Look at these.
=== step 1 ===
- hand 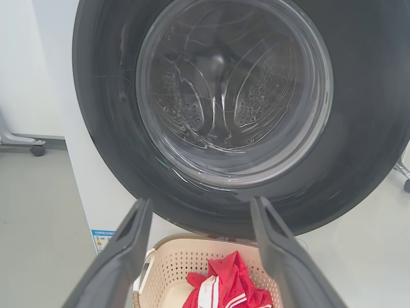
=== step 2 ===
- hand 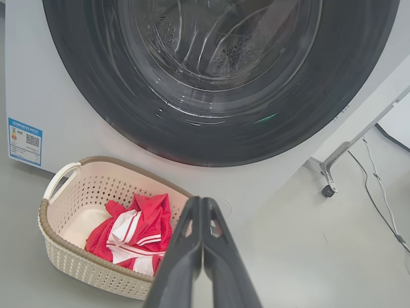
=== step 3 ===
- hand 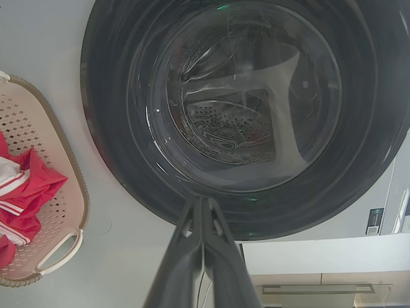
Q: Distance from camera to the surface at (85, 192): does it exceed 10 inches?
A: Yes
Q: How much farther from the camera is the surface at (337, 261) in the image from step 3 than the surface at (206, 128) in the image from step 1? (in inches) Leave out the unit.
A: 84.7
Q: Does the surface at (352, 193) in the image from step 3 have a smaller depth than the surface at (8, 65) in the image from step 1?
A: Yes
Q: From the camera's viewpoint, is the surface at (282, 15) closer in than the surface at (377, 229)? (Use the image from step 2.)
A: Yes
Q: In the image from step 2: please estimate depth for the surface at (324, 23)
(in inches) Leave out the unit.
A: 13.7
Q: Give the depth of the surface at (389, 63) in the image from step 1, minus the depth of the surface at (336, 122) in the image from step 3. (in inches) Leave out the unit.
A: -2.3
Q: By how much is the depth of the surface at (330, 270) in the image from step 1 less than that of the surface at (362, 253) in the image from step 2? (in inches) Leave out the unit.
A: 12.3
